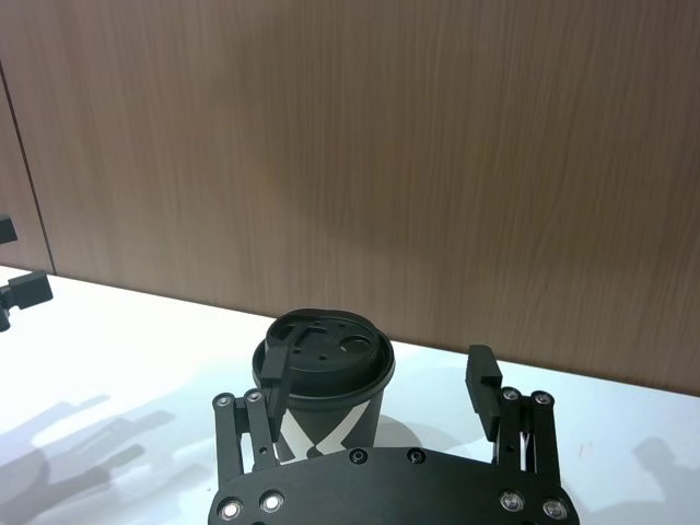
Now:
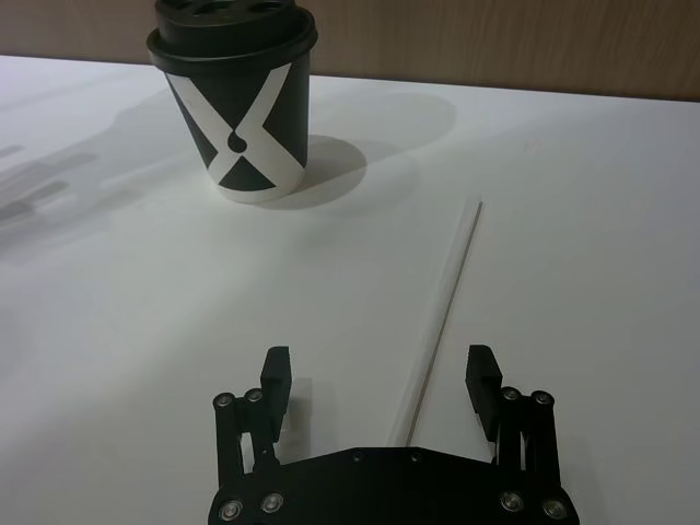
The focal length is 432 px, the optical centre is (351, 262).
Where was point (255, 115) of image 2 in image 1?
[335, 436]
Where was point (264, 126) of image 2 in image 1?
[341, 443]
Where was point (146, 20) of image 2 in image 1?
[234, 277]
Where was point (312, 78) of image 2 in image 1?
hidden
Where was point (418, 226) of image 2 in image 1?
out of view
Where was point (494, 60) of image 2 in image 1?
[539, 345]
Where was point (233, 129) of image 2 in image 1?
[314, 445]
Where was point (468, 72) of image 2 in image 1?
[515, 351]
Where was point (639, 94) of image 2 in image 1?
[684, 389]
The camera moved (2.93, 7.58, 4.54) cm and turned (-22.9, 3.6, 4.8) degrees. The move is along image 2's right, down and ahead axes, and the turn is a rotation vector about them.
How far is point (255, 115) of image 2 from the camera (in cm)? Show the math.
Match in image 1: (335, 436)
Lens distortion: small
Without the rotation = (335, 436) rotated by (22.9, -3.6, -4.8) degrees = (316, 257)
Disparity in y = 257 - 115 = 142 px
Pixels from centre = 257 - 262 = -5 px
Depth = (focal length * move down - pixels from centre * move ahead) / disparity = (432 * 7.58 - (-5) * 4.54) / 142 = (3274.56 - (-22.7)) / 142 = 3297.26 / 142 = 23.2 cm
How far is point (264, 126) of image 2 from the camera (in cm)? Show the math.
Match in image 1: (341, 443)
Lens distortion: small
Without the rotation = (341, 443) rotated by (22.9, -3.6, -4.8) degrees = (322, 262)
Disparity in y = 262 - 126 = 136 px
Pixels from centre = 262 - 262 = 0 px
Depth = (focal length * move down - pixels from centre * move ahead) / disparity = (432 * 7.58 - 0 * 4.54) / 136 = (3274.56 - 0) / 136 = 3274.56 / 136 = 24.1 cm
